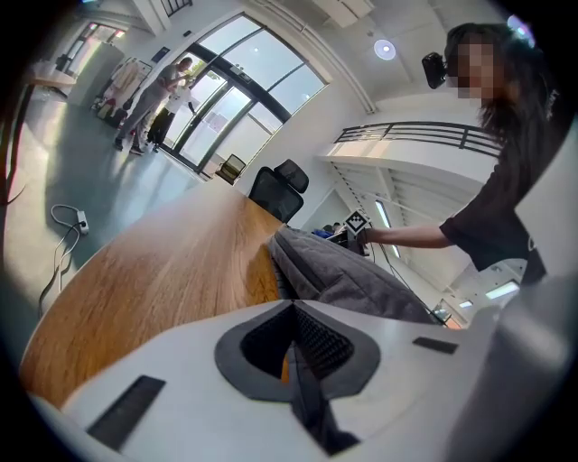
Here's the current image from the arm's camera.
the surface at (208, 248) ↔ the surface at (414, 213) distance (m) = 3.53
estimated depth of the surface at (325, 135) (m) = 3.30
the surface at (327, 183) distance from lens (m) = 3.91
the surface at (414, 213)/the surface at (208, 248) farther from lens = surface at (414, 213)
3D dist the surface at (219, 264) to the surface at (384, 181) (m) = 2.98
